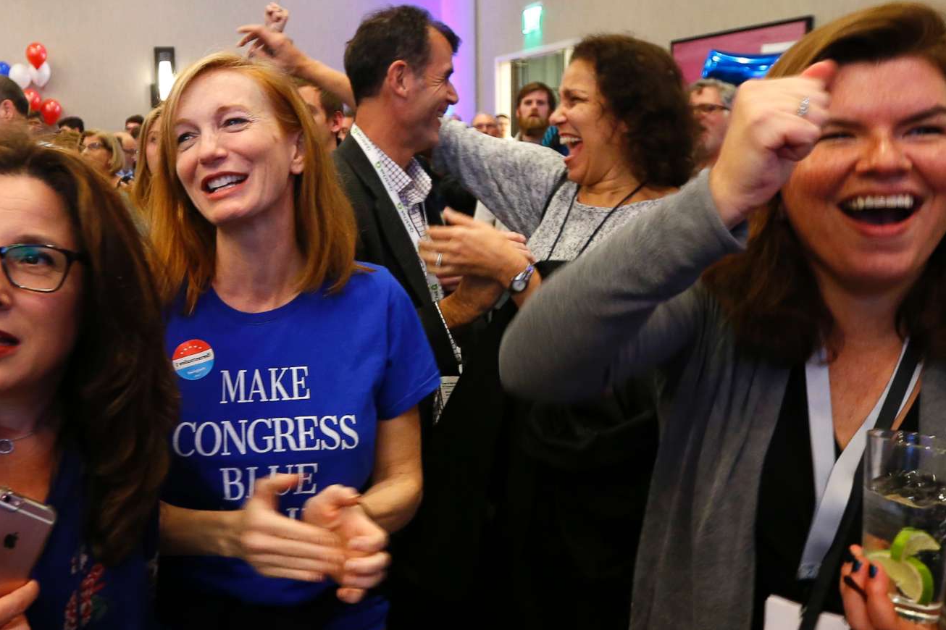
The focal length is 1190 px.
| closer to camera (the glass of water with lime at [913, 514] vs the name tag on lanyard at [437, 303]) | the glass of water with lime |
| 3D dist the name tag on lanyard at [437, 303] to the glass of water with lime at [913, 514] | 87.5 cm |
